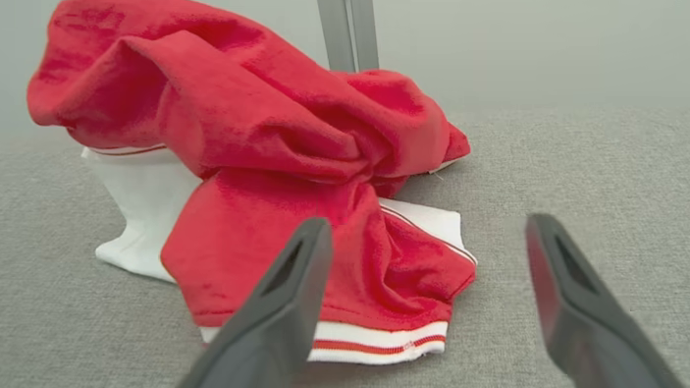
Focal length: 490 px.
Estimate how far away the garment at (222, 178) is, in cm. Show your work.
True size ≈ 21.7 cm
Edge pixels: (27, 107), (475, 271)
Size in the image = √((475 − 27)² + (271 − 107)²) = 477 px
Depth = focal length × true size / size in the image = 490 × 21.7 / 477 = 22.3 cm
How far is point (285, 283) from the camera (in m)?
0.089
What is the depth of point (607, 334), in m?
0.077
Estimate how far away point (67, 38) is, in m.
0.222
